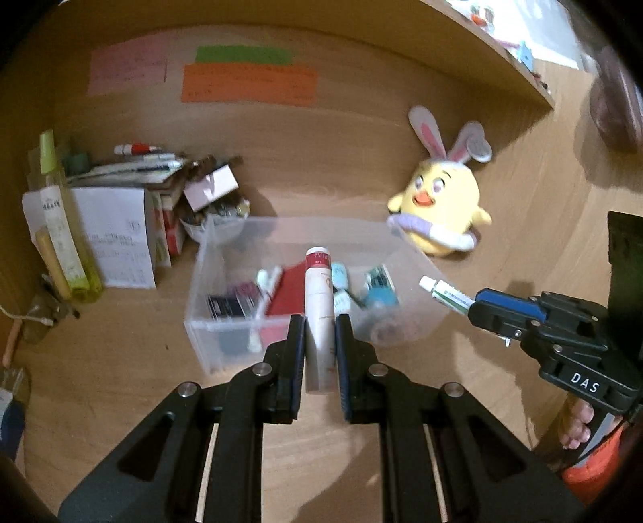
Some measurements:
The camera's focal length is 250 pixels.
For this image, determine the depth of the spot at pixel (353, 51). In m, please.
roughly 0.290m
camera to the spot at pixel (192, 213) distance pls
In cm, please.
roughly 30.3cm
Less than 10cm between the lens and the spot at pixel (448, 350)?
no
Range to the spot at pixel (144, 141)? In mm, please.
roughly 276mm
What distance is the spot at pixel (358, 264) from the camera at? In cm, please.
roughly 36.9cm
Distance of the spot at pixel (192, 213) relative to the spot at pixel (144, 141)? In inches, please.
roughly 6.1in
